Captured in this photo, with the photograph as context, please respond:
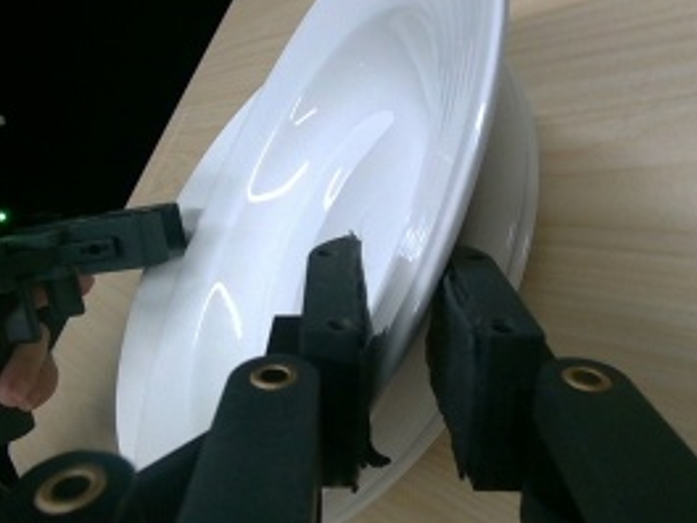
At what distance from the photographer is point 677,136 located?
168mm

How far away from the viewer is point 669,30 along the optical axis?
0.607 feet

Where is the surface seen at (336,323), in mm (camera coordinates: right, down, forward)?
(-2, 8, 79)

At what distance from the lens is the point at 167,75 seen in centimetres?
71.8

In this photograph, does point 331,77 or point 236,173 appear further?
point 236,173

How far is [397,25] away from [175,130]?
352 mm

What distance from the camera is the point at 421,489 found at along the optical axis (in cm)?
18.0

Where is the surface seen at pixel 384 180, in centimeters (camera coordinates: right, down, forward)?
(1.2, -2.8, 19.7)

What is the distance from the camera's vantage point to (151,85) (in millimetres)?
711

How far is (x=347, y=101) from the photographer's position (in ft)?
0.725

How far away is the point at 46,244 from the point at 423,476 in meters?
0.179

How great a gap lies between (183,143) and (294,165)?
0.841 ft

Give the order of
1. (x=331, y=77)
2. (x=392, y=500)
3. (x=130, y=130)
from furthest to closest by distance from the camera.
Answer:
(x=130, y=130)
(x=331, y=77)
(x=392, y=500)

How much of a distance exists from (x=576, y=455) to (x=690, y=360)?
102mm

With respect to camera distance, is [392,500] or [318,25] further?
[318,25]

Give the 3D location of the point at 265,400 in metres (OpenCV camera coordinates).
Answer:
(-0.010, 0.016, 0.067)

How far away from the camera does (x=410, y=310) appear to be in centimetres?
8.9

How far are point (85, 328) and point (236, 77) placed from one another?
238 mm

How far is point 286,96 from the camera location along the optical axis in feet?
0.800

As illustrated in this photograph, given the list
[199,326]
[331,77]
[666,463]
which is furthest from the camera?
[199,326]

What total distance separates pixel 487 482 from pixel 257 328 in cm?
16.6

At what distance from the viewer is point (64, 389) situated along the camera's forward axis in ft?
1.476

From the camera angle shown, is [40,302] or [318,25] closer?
[318,25]
